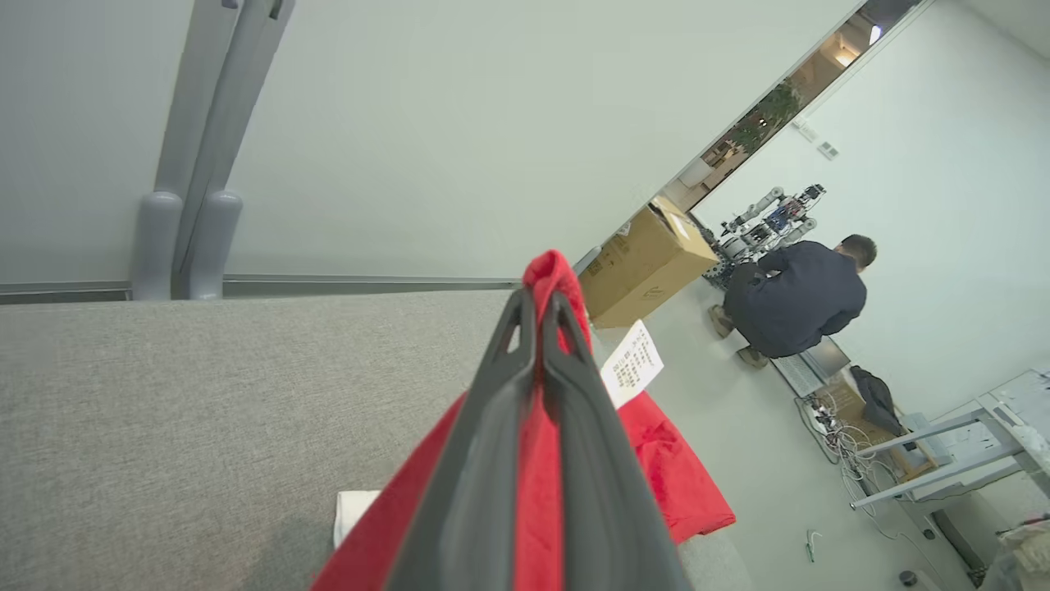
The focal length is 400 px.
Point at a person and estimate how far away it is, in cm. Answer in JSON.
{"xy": [792, 299], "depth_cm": 197.8}
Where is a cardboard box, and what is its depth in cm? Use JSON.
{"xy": [647, 263], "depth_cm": 117.0}
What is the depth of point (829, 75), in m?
3.099
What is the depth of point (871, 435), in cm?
258.7
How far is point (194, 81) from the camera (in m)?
0.362
